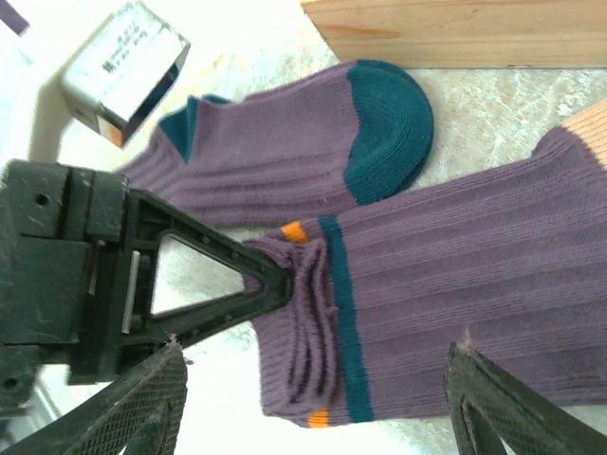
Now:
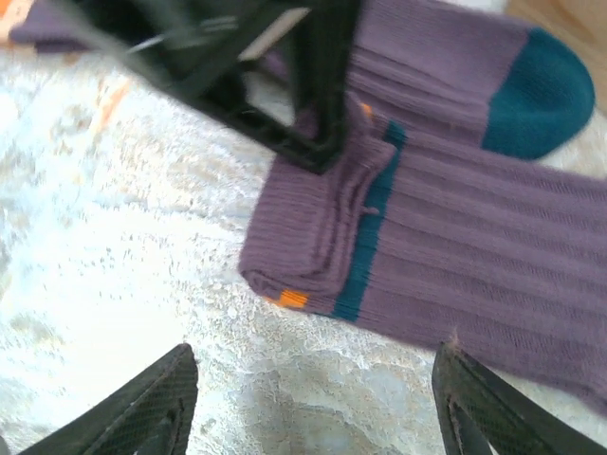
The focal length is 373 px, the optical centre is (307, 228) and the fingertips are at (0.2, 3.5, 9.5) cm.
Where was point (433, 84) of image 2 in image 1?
[307, 163]
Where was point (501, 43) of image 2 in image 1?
[337, 95]
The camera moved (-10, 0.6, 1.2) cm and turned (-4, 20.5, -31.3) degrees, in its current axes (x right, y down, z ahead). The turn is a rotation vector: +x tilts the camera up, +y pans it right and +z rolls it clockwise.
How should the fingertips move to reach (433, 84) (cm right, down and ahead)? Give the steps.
Match in image 1: (307, 163)
Lens distortion: small
Without the rotation = (307, 163) rotated by (4, -20.5, 31.3) degrees = (218, 106)
Disparity in x = 218 - 433 = -215 px
Pixels from centre = 218 - 307 = -89 px
Depth = (focal length * move right - pixels from centre * move ahead) / disparity = (373 * (-10) - (-89) * 1.2) / (-215) = (-3730 - (-106.8)) / (-215) = -3623.2 / (-215) = 16.9 cm
Right of the camera = (x - centre x) * depth / focal length = (433 - 307) * 16.9 / 373 = 5.7 cm
Down from the camera = (y - centre y) * depth / focal length = (84 - 228) * 16.9 / 373 = -6.5 cm
From the fingertips = (right, down, depth) - fingertips = (5.7, -6.5, 16.9) - (0.2, 3.5, 9.5) = (5.5, -10.0, 7.4) cm
Between the fingers? no
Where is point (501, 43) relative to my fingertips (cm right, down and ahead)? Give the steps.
Match in image 1: (337, 95)
Lens distortion: small
Without the rotation = (337, 95) rotated by (4, -20.5, 31.3) degrees = (282, 66)
Disparity in x = 282 - 501 = -219 px
Pixels from centre = 282 - 307 = -25 px
Depth = (focal length * move right - pixels from centre * move ahead) / disparity = (373 * (-10) - (-25) * 1.2) / (-219) = (-3730 - (-30)) / (-219) = -3700 / (-219) = 16.9 cm
Right of the camera ~ 8.9 cm
Down from the camera ~ -8.5 cm
From the fingertips = (right, down, depth) - fingertips = (8.9, -8.5, 16.9) - (0.2, 3.5, 9.5) = (8.7, -12.0, 7.4) cm
Between the fingers? no
